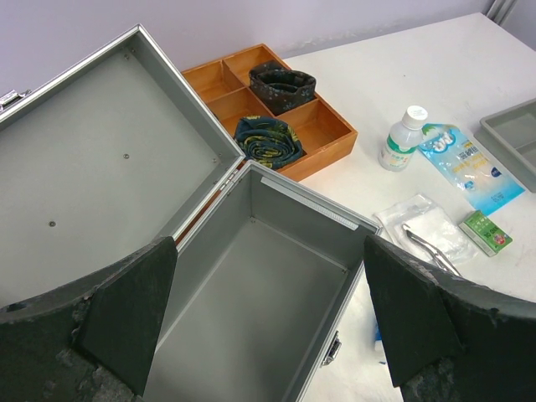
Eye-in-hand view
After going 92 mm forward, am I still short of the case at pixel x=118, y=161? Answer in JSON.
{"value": true}
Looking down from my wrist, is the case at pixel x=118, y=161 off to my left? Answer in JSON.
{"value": true}
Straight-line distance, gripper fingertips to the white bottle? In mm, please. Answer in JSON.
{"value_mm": 371}
